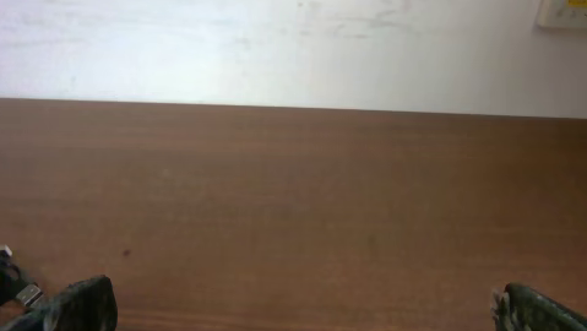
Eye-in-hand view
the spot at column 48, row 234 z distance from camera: 36.7 cm
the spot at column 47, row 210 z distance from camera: 39.6 cm
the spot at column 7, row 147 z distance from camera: 50.0 cm
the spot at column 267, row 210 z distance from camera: 40.3 cm
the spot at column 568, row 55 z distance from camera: 57.0 cm
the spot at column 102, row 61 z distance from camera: 60.2 cm
